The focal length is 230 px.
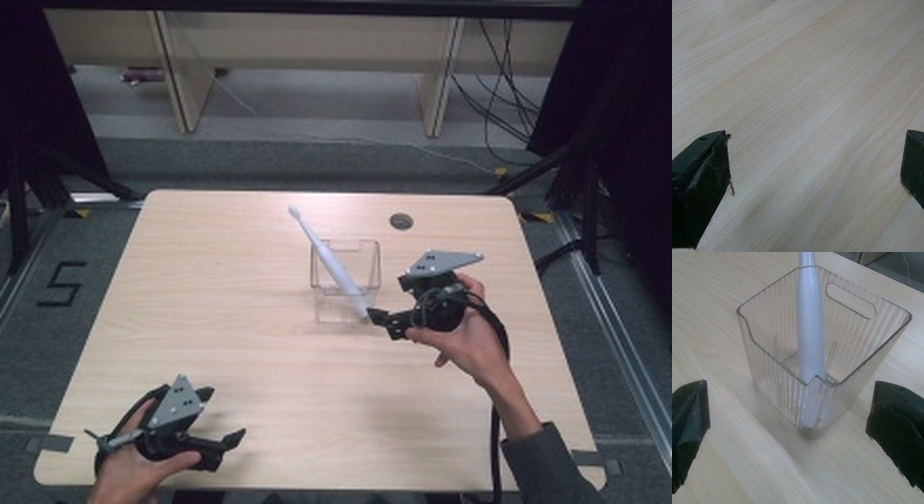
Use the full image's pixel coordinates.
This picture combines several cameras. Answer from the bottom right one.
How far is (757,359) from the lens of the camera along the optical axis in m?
0.21

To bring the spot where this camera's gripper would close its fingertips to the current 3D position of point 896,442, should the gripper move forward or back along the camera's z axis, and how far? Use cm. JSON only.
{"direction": "back", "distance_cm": 2.6}

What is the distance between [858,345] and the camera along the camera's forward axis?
0.23 meters

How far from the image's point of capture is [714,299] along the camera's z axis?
1.183 feet

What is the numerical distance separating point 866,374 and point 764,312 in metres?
0.11

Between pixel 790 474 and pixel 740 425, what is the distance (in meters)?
0.07

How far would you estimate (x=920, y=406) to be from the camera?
0.08 m

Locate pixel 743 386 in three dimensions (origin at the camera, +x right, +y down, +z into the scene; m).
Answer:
(-0.066, 0.009, 0.267)

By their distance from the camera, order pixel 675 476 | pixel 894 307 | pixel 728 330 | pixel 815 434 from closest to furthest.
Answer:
1. pixel 675 476
2. pixel 894 307
3. pixel 815 434
4. pixel 728 330

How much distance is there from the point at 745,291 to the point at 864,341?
0.809ft

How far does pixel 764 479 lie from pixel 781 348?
145mm

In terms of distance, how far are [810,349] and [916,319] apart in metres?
0.23

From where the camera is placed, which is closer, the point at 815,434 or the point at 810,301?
the point at 810,301

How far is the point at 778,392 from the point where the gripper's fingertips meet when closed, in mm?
109

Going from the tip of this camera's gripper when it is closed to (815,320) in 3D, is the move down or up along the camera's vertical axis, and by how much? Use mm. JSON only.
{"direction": "up", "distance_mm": 58}

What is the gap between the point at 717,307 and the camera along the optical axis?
35.0cm

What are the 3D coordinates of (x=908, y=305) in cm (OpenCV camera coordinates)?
(17.4, -11.5, 38.7)

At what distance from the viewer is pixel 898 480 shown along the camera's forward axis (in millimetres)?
224

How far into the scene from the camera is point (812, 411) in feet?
0.63

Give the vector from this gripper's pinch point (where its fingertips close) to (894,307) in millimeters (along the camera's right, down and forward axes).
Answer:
(79, -61, 72)

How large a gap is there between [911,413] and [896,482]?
174mm

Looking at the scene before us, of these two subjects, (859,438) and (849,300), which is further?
(859,438)

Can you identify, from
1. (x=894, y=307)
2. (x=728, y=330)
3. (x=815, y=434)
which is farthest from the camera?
(x=728, y=330)

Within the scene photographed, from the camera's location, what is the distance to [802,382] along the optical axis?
173 mm

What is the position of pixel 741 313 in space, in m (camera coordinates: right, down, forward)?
(-0.049, -0.056, 0.194)

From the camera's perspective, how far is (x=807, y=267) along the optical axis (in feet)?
0.67
